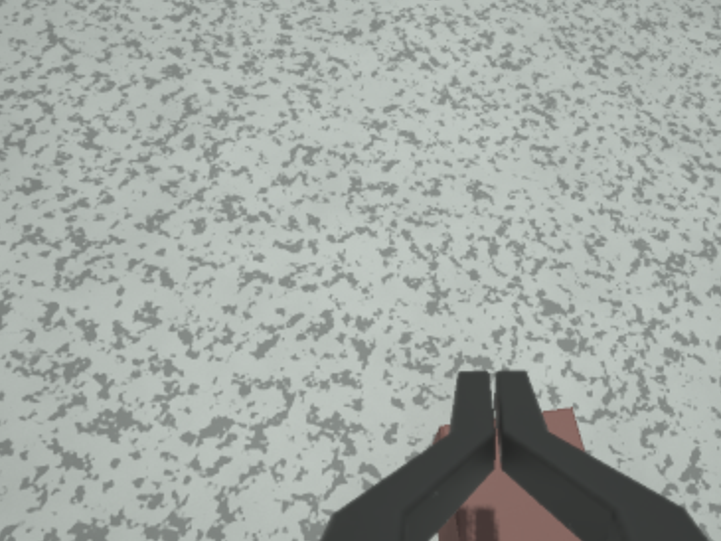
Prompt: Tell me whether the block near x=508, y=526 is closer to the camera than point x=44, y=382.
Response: Yes.

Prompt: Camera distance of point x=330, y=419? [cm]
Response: 25.8

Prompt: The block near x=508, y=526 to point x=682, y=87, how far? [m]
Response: 0.329

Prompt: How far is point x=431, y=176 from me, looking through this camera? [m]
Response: 0.330

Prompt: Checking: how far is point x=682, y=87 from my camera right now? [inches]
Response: 14.7

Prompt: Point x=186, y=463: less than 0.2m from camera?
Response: No.

